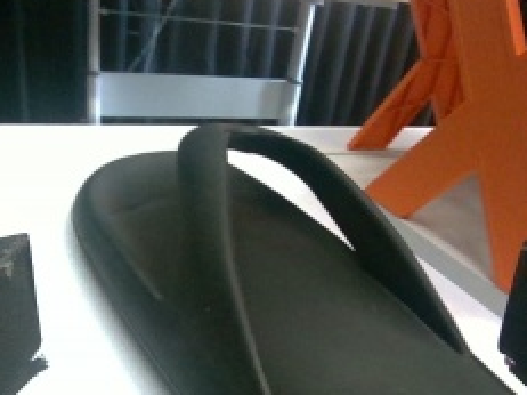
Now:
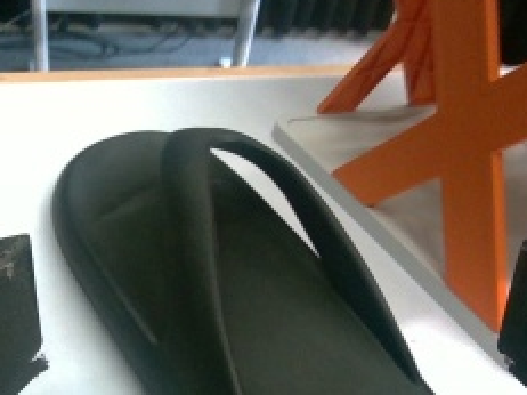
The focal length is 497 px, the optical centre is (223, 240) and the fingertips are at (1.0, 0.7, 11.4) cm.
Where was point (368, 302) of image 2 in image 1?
[404, 275]
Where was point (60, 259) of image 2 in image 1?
[77, 255]
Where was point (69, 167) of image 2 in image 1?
[93, 176]
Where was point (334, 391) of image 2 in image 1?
[365, 357]
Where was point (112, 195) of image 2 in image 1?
[134, 195]
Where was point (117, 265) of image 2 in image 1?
[134, 248]
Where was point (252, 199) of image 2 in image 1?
[277, 202]
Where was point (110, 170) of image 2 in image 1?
[133, 176]
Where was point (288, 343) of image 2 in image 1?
[312, 313]
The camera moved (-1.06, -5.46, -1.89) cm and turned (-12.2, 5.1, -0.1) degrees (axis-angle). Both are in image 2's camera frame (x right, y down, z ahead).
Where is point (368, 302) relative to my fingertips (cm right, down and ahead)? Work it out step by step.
Same point in image 1: (404, 275)
Lens distortion: small
Corrected for the turn = (404, 275) rotated by (12.2, -5.1, 0.1) degrees = (356, 169)
Parallax in y = 169 - 302 = -133 px
Pixels from centre = 169 - 240 = -71 px
Depth = (focal length · move down - pixels from centre · move ahead) / parallax = (497 · (-5.46) - (-71) · (-1.89)) / (-133) = (-2713.62 - 134.19) / (-133) = -2847.81 / (-133) = 21.4 cm
Right of the camera = (x - centre x) · depth / focal length = (368 - 223) · 21.4 / 497 = 6.2 cm
Down from the camera = (y - centre y) · depth / focal length = (302 - 240) · 21.4 / 497 = 2.7 cm
From the fingertips = (right, down, depth) - fingertips = (6.2, 2.7, 21.4) - (1.0, 0.7, 11.4) = (5.2, 2.0, 10.0) cm
Between the fingers? no
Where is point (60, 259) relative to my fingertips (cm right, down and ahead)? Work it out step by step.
Same point in image 1: (77, 255)
Lens distortion: small
Corrected for the turn = (77, 255) rotated by (12.2, -5.1, 0.1) degrees = (24, 147)
Parallax in y = 147 - 259 = -112 px
Pixels from centre = 147 - 240 = -93 px
Depth = (focal length · move down - pixels from centre · move ahead) / parallax = (497 · (-5.46) - (-93) · (-1.89)) / (-112) = (-2713.62 - 175.77) / (-112) = -2889.39 / (-112) = 25.8 cm
Right of the camera = (x - centre x) · depth / focal length = (60 - 223) · 25.8 / 497 = -8.5 cm
Down from the camera = (y - centre y) · depth / focal length = (259 - 240) · 25.8 / 497 = 1.0 cm
From the fingertips = (right, down, depth) - fingertips = (-8.5, 1.0, 25.8) - (1.0, 0.7, 11.4) = (-9.5, 0.3, 14.4) cm
Between the fingers? no
